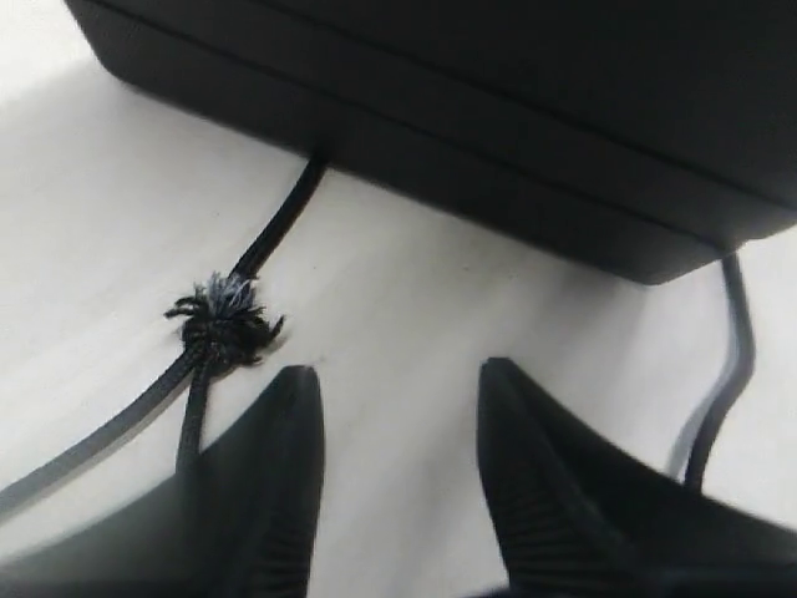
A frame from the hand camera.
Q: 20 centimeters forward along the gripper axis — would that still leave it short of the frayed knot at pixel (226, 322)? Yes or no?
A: No.
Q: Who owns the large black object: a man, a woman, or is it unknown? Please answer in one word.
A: Unknown
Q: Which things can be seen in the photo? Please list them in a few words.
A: Black boxy object, dark cords, frayed knot, gripper fingers
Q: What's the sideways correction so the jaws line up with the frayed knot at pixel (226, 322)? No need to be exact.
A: 7 centimeters left.
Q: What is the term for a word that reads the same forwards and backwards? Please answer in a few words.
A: A palindrome
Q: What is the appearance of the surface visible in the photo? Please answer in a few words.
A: A plain, pale surface
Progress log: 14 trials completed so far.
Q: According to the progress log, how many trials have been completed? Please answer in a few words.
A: 14 trials
